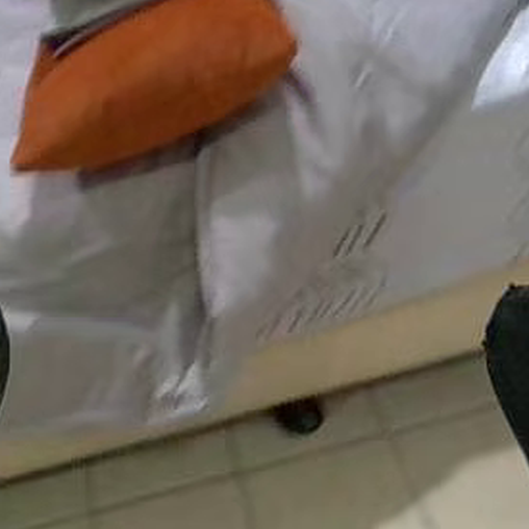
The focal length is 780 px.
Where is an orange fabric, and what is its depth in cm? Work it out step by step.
Position in the image: (201, 52)
Endpoints: (22, 125), (286, 23)
Span in the image = √((286 - 22)² + (125 - 23)²) = 283 px
Real span ≈ 22.2 cm
Distance = focal length × real span / span in the image = 780 × 22.2 / 283 = 61.2 cm
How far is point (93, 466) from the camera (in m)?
0.991
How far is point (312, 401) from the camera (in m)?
0.973
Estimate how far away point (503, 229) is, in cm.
76.3
